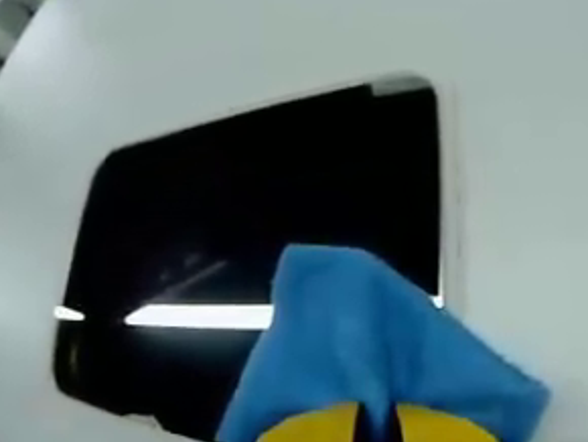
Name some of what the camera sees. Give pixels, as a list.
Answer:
- mirror (262, 228)

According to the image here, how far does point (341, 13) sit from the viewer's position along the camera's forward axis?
0.225 m

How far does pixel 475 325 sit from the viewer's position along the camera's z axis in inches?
5.08

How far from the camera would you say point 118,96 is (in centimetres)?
32.0

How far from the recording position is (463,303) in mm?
133

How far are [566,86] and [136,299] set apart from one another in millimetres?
222

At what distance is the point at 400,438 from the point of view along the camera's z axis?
8.9cm

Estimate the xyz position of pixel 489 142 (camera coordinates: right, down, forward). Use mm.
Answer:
(75, -30, 151)

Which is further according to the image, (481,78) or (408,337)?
(481,78)

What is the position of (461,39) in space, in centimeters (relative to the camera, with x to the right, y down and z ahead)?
(7.6, -8.6, 17.6)

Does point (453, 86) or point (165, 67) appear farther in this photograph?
point (165, 67)

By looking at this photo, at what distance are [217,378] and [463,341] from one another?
101 mm

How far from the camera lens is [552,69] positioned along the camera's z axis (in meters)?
0.148

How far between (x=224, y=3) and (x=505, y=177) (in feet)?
0.842

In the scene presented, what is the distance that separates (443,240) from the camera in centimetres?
14.1

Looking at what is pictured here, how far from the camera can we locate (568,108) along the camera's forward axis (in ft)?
0.454

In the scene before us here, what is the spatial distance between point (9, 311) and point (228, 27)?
285 mm

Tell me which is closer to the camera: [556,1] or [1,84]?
[556,1]
